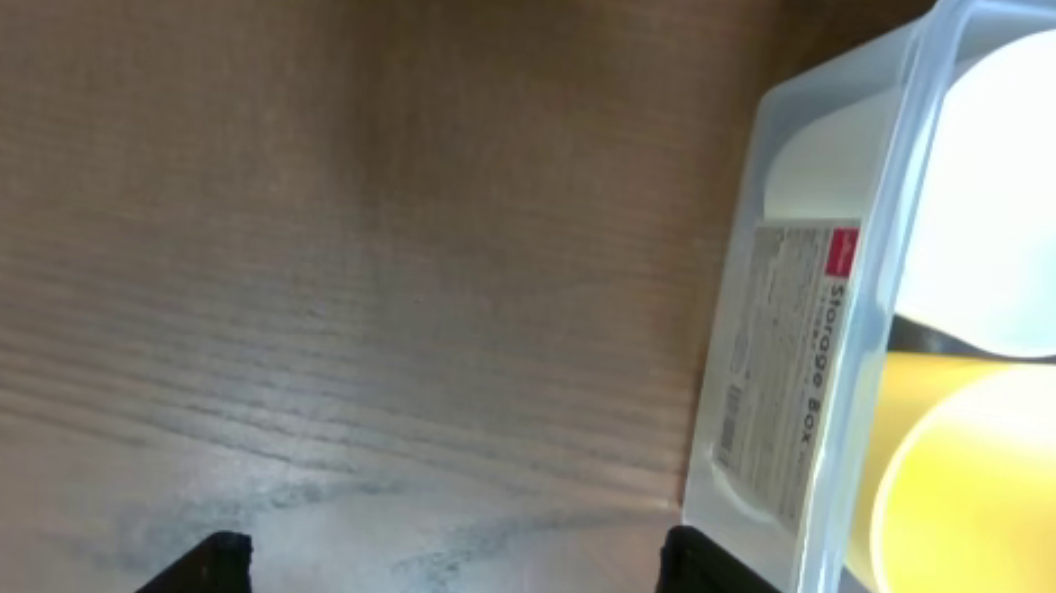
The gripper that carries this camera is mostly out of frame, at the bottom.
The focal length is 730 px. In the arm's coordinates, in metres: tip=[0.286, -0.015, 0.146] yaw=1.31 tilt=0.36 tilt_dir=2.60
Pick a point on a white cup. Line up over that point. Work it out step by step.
White cup: pixel (1030, 248)
Where the gripper would land: (387, 357)
Gap right in the picture ≈ 0.159 m
Gap up in the picture ≈ 0.041 m
Picture right, in the arm's axes = (cos(yaw), sin(yaw)) = (cos(1.31), sin(1.31)) = (0.258, 0.966)
Picture up, in the arm's axes = (-sin(yaw), cos(yaw)) = (-0.966, 0.258)
Move = gap right * picture right + gap up * picture up = 0.159 * (0.258, 0.966) + 0.041 * (-0.966, 0.258) = (0.001, 0.164) m
New position = tip + move = (0.286, -0.015) + (0.001, 0.164) = (0.287, 0.149) m
Length of the move = sqrt(0.001^2 + 0.164^2) = 0.164 m
Lined up before moving (within 0.02 m)? 0.164 >= 0.02, so no
